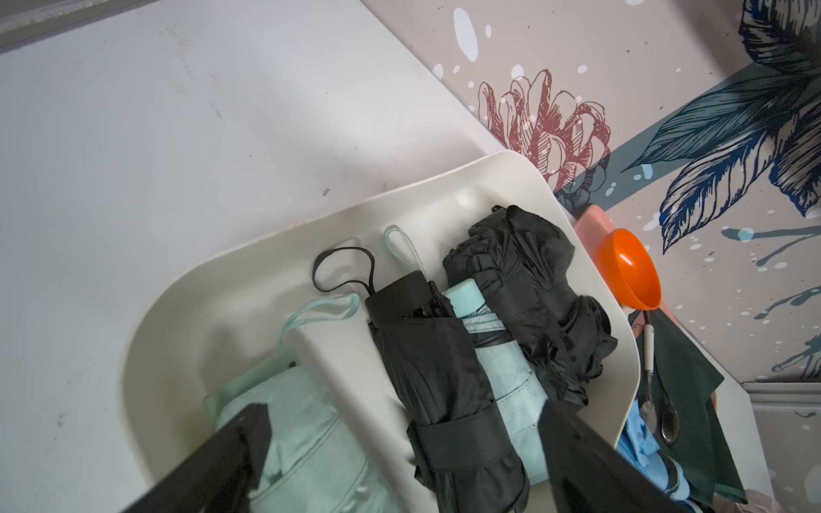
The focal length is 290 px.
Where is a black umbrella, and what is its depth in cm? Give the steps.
Position in the image: (514, 255)
Edge pixels: (476, 224), (601, 366)
Size in pixels = √((601 − 476)² + (366 − 224)²) = 189 px
Physical size ≈ 18.1 cm
Depth = focal length × physical size / size in pixels = 290 × 18.1 / 189 = 27.8 cm
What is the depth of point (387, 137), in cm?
33.4
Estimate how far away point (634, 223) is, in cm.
52.1
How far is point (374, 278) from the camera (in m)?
0.260
